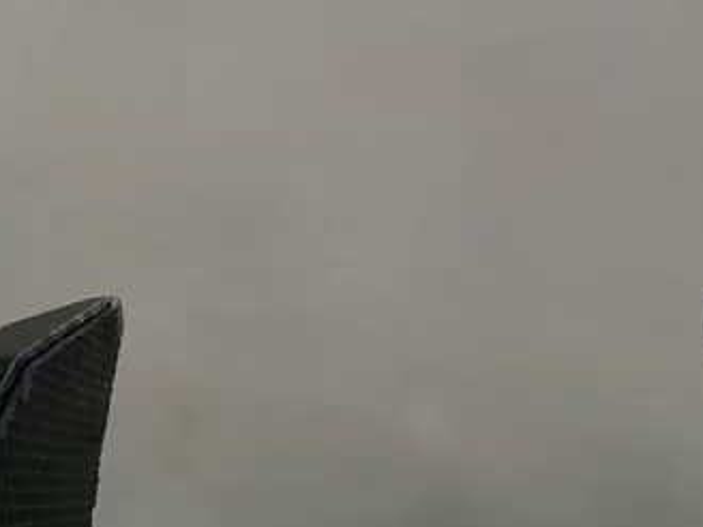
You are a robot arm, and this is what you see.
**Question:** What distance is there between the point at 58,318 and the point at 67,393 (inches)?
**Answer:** 0.5 in

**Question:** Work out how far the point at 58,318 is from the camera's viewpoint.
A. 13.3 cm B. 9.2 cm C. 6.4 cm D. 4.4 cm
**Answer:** B

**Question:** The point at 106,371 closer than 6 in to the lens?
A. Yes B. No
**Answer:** A

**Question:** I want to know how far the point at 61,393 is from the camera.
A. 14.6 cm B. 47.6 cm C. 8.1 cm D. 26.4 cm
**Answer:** C

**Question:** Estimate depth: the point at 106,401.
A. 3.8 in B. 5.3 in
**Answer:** A

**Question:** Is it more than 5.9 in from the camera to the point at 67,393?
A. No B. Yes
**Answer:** A

